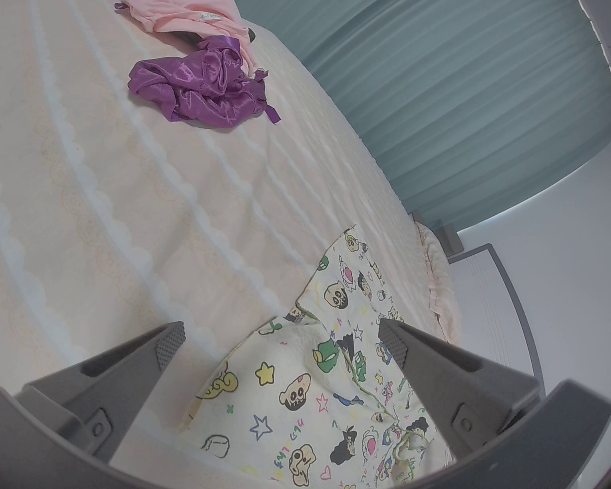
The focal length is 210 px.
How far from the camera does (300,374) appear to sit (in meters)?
0.21

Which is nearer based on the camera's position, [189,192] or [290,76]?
[189,192]

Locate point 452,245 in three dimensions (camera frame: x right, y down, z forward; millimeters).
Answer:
(1191, 29, 1506)

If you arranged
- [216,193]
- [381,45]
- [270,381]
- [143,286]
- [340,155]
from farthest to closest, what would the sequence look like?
[381,45] → [340,155] → [216,193] → [270,381] → [143,286]

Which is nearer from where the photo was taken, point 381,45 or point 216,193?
point 216,193

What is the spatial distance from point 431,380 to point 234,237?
200 mm

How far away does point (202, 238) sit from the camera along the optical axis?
182mm

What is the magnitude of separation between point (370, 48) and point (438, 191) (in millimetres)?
1149

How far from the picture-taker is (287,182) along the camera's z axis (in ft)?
1.08

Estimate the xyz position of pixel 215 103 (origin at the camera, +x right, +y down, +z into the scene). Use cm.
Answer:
(-11.6, -18.7, 22.0)

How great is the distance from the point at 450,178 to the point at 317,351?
5.654 feet

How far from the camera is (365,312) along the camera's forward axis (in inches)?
14.00

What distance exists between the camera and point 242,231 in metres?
0.22

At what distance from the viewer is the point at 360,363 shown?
0.30m

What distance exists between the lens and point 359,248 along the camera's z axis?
0.43 m

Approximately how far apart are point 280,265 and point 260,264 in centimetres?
2.9

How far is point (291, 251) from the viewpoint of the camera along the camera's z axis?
0.27 metres

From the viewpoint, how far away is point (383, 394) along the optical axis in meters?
0.31

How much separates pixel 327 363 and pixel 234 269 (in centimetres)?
13.0

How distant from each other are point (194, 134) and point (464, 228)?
2.11 metres

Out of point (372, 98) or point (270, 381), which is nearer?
point (270, 381)

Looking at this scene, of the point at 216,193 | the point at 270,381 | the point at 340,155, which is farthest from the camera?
the point at 340,155

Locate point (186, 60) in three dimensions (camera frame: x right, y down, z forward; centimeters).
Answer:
(-13.9, -22.1, 16.5)
